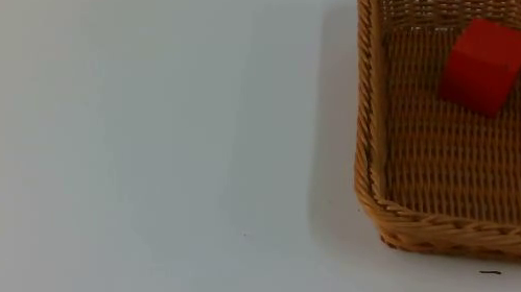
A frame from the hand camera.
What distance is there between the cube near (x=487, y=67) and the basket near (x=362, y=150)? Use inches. 5.1 inches
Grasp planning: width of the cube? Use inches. 2.0 inches
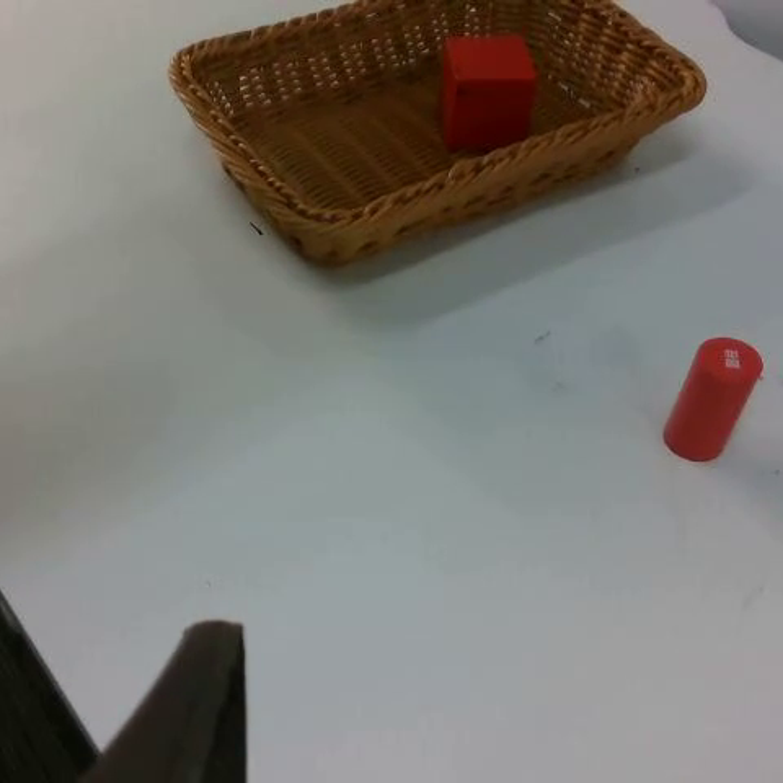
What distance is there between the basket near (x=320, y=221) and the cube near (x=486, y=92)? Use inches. 6.1 inches
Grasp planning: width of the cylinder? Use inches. 1.1 inches
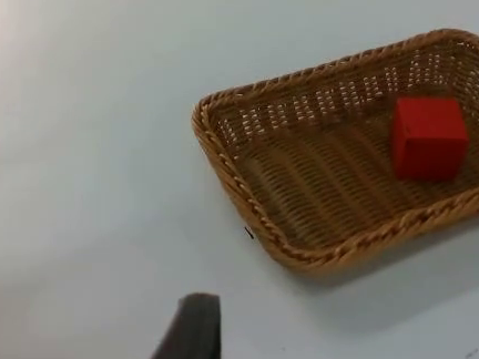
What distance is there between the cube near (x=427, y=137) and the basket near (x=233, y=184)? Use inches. 6.3 inches
